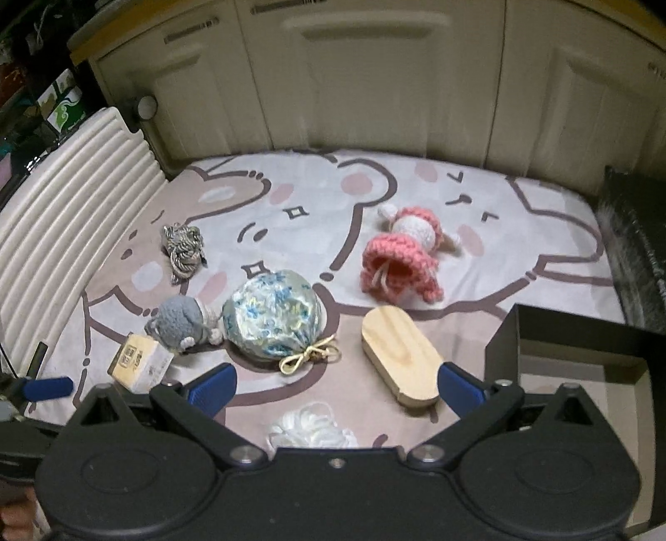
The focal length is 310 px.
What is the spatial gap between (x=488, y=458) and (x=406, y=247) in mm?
201

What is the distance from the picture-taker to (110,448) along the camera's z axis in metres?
0.05

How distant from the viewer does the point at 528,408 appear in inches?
2.94

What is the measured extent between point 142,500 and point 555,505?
2.80 inches

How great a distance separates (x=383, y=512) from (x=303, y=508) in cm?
1.3

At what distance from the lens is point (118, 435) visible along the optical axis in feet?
0.17

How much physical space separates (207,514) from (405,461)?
39 millimetres

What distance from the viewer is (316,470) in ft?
0.17

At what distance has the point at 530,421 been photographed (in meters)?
0.07

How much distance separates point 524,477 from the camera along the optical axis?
0.04m

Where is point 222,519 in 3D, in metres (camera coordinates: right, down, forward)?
(-0.019, 0.037, 0.037)

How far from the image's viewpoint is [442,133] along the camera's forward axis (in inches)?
15.49

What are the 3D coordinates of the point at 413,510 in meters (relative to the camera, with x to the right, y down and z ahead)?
(0.012, 0.037, 0.041)

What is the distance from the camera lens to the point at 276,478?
49mm

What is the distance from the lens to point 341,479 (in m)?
0.05

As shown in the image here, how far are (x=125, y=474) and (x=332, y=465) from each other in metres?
0.04

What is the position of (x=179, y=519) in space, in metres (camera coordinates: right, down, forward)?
(-0.026, 0.037, 0.034)

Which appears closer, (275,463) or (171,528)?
(171,528)
